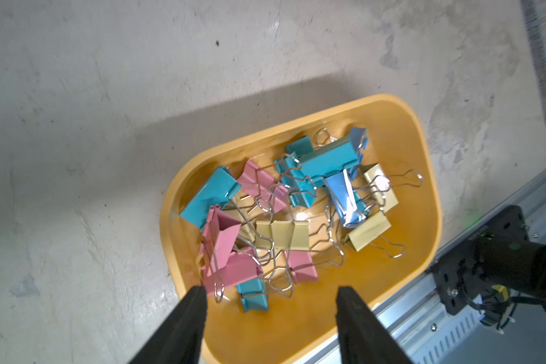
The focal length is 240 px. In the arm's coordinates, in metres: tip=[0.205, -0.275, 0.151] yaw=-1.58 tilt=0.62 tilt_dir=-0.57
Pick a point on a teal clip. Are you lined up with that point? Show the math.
Teal clip: at (253, 286)
Going straight down, the gripper lands at: (231, 238)
Offset right in the image: about 0.022 m
Offset up in the image: about -0.047 m
Image right, in the arm's axes = (cos(yaw), sin(yaw)) = (cos(-1.58), sin(-1.58)) = (-0.009, -1.000)
Image up, in the arm's axes = (-sin(yaw), cos(yaw)) = (1.000, -0.009)
Move = offset right * image right + offset up * image up = 0.022 * (-0.009, -1.000) + (-0.047) * (1.000, -0.009) = (-0.047, -0.022) m
Goal = tip + move = (0.205, -0.275) + (-0.047, -0.022) = (0.158, -0.297) m
Distance to move = sqrt((-0.047)^2 + (-0.022)^2) = 0.052 m
Lined up (within 0.02 m)? 0.052 >= 0.02, so no
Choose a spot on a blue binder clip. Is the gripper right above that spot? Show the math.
Blue binder clip: at (220, 189)
Going straight down, the gripper lands at: (231, 238)
Offset right in the image: about -0.008 m
Offset up in the image: about 0.036 m
Image right, in the arm's axes = (cos(yaw), sin(yaw)) = (cos(-1.58), sin(-1.58)) = (-0.009, -1.000)
Image up, in the arm's axes = (-sin(yaw), cos(yaw)) = (1.000, -0.009)
Move = offset right * image right + offset up * image up = -0.008 * (-0.009, -1.000) + 0.036 * (1.000, -0.009) = (0.036, 0.008) m
Goal = tip + move = (0.205, -0.275) + (0.036, 0.008) = (0.241, -0.267) m
Distance to move = sqrt(0.036^2 + 0.008^2) = 0.037 m
Lined up (within 0.02 m)? 0.037 >= 0.02, so no
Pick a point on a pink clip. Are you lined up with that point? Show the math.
Pink clip: at (299, 257)
Going straight down, the gripper lands at: (231, 238)
Offset right in the image: about 0.068 m
Offset up in the image: about -0.027 m
Image right, in the arm's axes = (cos(yaw), sin(yaw)) = (cos(-1.58), sin(-1.58)) = (-0.009, -1.000)
Image up, in the arm's axes = (-sin(yaw), cos(yaw)) = (1.000, -0.009)
Move = offset right * image right + offset up * image up = 0.068 * (-0.009, -1.000) + (-0.027) * (1.000, -0.009) = (-0.028, -0.068) m
Goal = tip + move = (0.205, -0.275) + (-0.028, -0.068) = (0.177, -0.343) m
Distance to move = sqrt((-0.028)^2 + (-0.068)^2) = 0.074 m
Lined up (within 0.02 m)? 0.074 >= 0.02, so no
